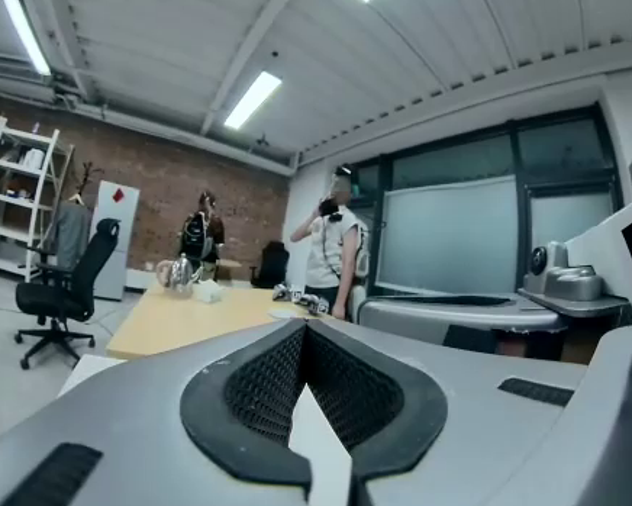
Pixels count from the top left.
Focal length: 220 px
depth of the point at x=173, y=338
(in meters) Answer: It's 0.64m away.
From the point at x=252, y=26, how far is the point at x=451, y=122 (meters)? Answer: Close to 2.11m.
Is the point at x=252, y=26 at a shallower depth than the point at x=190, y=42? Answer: yes
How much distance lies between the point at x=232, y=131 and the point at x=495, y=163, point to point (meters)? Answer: Estimated: 3.69m.
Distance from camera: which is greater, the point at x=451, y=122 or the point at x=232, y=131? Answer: The more distant is the point at x=232, y=131.
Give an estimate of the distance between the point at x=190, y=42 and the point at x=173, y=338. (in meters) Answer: My estimate is 2.42m.
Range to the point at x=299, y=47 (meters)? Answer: It's 1.41m away.
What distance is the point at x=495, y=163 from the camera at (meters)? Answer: 1.83m from the camera.
